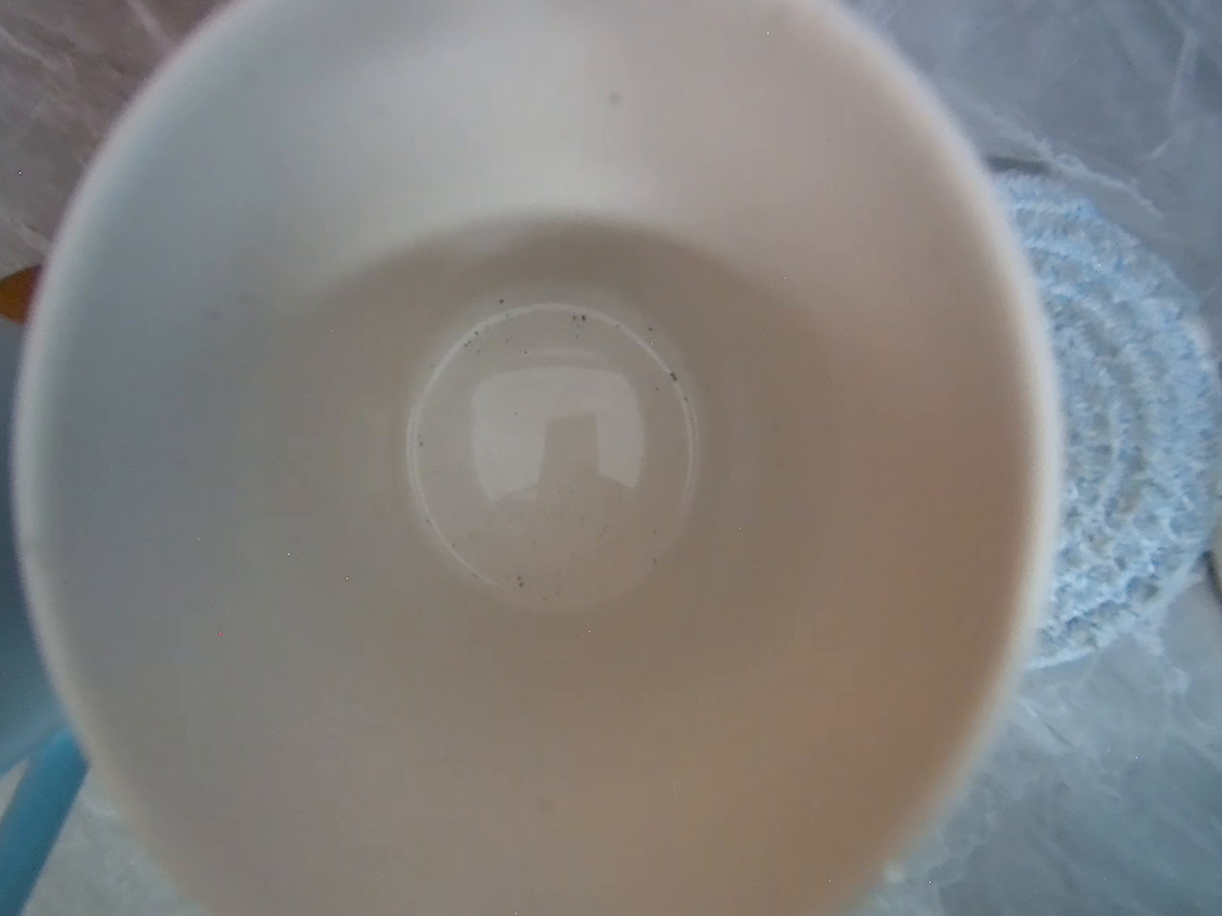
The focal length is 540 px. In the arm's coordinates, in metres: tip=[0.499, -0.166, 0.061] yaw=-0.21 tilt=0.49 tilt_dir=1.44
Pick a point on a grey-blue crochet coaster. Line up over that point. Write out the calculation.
Grey-blue crochet coaster: pixel (1143, 392)
Spot straight below the gripper: (552, 661)
Offset right in the image ≈ 0.138 m
Offset up in the image ≈ 0.063 m
Image right, in the arm's axes = (cos(yaw), sin(yaw)) = (cos(-0.21), sin(-0.21)) = (0.978, -0.208)
Image up, in the arm's axes = (-sin(yaw), cos(yaw)) = (0.208, 0.978)
Move = offset right × image right + offset up × image up = 0.138 × (0.978, -0.208) + 0.063 × (0.208, 0.978) = (0.148, 0.033) m
New position = tip + move = (0.499, -0.166) + (0.148, 0.033) = (0.647, -0.133) m
Length of the move = √(0.148² + 0.033²) = 0.152 m
Already lined up (within 0.02 m)? 0.152 ≥ 0.02, so no
